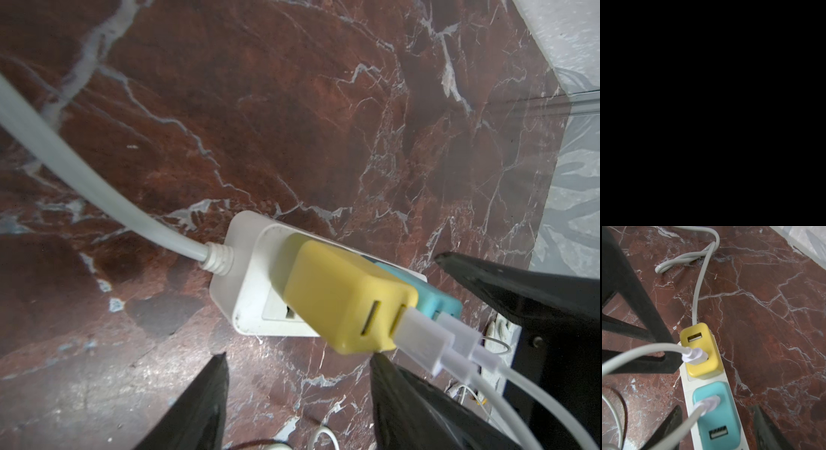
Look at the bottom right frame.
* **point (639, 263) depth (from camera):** 25.7 centimetres
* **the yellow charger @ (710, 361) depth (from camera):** 9.6 centimetres
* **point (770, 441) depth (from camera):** 6.5 centimetres
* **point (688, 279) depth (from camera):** 23.0 centimetres
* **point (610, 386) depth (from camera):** 17.6 centimetres
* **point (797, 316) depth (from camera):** 18.4 centimetres
